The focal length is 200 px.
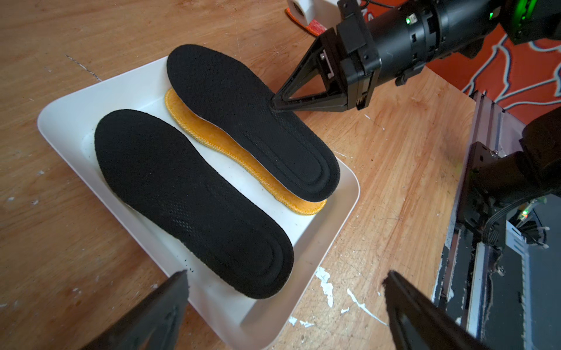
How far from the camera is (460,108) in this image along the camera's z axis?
44.2 cm

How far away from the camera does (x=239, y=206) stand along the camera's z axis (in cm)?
19.5

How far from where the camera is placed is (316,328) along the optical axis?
0.609 ft

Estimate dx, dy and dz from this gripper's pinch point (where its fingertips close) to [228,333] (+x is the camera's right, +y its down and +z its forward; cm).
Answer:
(-4.1, 6.3, 4.9)

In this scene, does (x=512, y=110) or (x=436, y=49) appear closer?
(x=436, y=49)

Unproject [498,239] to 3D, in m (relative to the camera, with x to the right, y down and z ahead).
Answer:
(0.312, 0.096, 0.283)

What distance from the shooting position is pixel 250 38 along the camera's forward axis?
1.179 ft

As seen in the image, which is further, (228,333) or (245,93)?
(245,93)

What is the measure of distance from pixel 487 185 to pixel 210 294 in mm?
429

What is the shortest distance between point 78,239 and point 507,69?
809 mm

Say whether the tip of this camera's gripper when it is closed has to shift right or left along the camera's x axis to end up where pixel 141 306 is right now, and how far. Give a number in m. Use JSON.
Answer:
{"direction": "left", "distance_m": 0.051}

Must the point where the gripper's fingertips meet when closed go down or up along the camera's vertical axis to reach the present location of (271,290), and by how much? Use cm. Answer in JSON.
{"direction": "down", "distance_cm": 4.8}

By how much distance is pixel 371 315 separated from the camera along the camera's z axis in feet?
0.666

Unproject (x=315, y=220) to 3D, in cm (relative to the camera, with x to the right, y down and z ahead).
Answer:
(3.7, 5.6, 23.1)

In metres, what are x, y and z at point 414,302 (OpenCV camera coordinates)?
(0.049, 0.047, 0.073)

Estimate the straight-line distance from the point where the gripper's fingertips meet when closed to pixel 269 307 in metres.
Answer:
0.103

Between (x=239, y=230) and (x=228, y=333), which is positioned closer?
(x=228, y=333)

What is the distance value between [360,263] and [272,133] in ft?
0.565

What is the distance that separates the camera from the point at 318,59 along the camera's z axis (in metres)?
0.210

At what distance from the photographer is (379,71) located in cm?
17.3

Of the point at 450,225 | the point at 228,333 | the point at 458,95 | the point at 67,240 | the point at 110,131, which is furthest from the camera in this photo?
the point at 458,95

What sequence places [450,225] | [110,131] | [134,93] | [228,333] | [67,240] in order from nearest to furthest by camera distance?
[228,333] → [67,240] → [110,131] → [134,93] → [450,225]

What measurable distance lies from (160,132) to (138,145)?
0.077 ft

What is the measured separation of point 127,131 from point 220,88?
0.107 m

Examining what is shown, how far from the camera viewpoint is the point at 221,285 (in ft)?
0.588

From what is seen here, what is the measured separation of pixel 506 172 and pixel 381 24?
1.002 feet

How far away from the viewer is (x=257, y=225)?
192mm
